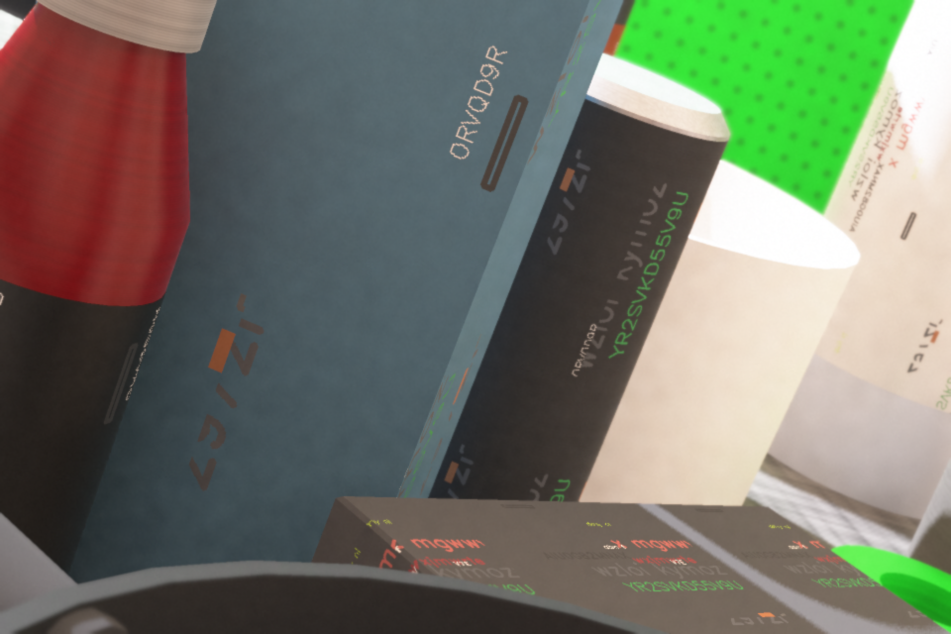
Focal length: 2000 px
I need to know which is nearer the camera, the spot at (900, 558) or the spot at (446, 467). the spot at (446, 467)
Is the spot at (458, 40) more remote from the camera than the spot at (782, 17)? nope
I'm trying to figure out if the spot at (473, 85) or the spot at (691, 152) is closer to the camera. Which? the spot at (473, 85)
Estimate the distance from the camera to the spot at (405, 104). approx. 14 inches
Estimate how far the spot at (458, 40) lies from the spot at (446, 467) in the physical scene. approx. 5 inches
what's the real distance the spot at (473, 85) to the spot at (691, 152) approx. 4 inches
